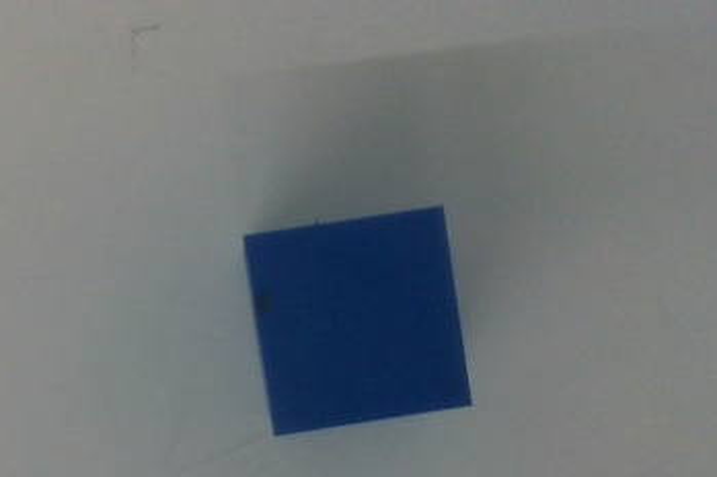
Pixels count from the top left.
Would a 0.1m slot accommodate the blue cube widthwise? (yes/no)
Yes.
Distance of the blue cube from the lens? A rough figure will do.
0.23m.
